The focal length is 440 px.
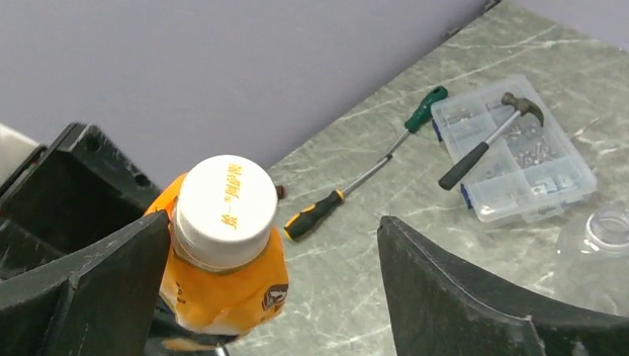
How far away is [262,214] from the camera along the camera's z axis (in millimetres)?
140

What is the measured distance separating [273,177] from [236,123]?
11.1 centimetres

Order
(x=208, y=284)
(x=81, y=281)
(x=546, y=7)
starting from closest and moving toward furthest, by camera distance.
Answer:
(x=81, y=281) < (x=208, y=284) < (x=546, y=7)

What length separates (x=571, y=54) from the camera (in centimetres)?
67.5

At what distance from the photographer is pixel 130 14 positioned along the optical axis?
20.43 inches

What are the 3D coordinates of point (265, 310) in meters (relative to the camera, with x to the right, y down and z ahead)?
(-0.019, 0.051, 0.169)

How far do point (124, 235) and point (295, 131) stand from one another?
0.649 m

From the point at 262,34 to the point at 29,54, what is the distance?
297 millimetres

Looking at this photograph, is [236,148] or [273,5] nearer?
[273,5]

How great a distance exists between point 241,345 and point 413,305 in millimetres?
531

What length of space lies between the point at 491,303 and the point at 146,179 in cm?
21.3

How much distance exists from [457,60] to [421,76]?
6.5 centimetres

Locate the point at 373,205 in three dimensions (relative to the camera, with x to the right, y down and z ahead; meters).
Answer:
(0.084, 0.040, 0.642)

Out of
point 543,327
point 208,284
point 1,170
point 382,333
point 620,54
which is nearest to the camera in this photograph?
point 543,327

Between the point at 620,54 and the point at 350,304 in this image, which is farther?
the point at 620,54

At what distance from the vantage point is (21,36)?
473 mm

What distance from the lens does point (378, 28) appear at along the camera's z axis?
0.724m

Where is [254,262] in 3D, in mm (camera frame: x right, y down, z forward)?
(-21, 29, 149)

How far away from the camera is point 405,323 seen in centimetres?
11.8

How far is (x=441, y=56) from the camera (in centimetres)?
76.1

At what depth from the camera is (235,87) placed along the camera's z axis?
2.132 feet

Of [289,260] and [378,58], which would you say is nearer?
[289,260]

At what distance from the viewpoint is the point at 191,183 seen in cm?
13.8
